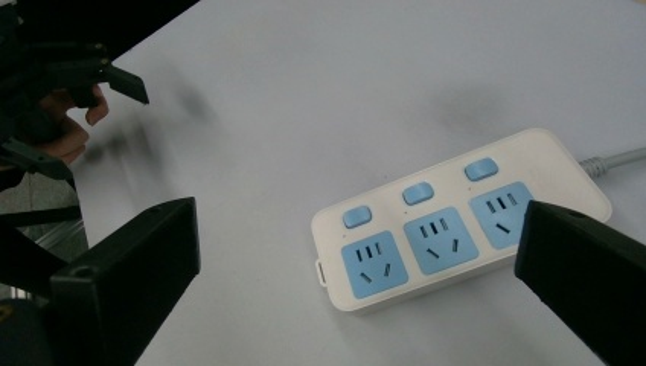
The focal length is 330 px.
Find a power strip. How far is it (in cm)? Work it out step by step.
Pixel: (422, 232)
Opposite edges: (435, 166), (476, 273)
Apparent size = sqrt((476 - 435)**2 + (273 - 166)**2) = 115 px
Actual size ~ 7.0 cm
Distance from the camera = focal length * actual size / apparent size = 330 * 7.0 / 115 = 20.1 cm
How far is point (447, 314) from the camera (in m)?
0.203
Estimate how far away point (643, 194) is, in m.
0.199
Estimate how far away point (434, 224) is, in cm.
20.0
